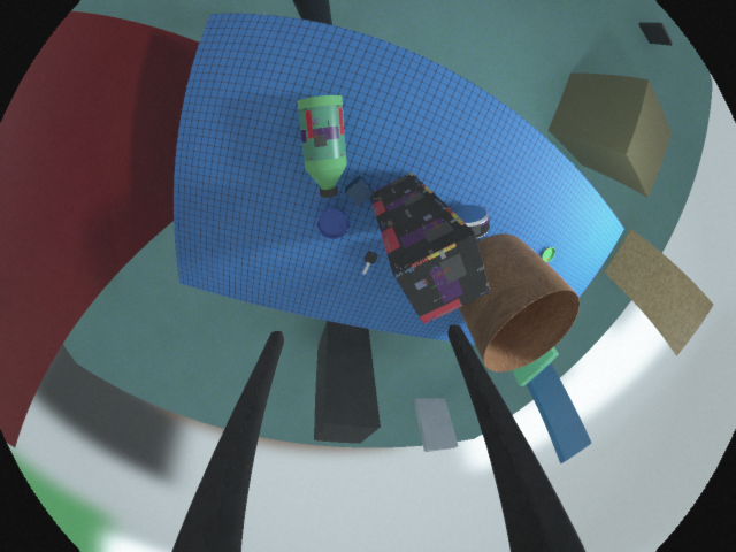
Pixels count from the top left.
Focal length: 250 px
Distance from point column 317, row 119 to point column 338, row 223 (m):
0.205 metres
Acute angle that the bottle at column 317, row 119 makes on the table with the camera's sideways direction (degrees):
87°
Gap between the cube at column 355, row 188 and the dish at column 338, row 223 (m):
0.032 metres
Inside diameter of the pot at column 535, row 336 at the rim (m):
0.234 metres
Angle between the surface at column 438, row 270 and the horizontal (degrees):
0°
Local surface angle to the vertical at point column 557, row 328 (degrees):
0°
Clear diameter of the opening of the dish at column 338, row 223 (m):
0.057 metres
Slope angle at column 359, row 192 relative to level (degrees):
0°
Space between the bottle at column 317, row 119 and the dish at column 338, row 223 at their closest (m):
0.033 metres
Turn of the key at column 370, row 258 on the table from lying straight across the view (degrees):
68°
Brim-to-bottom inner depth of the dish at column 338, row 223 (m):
0.013 metres
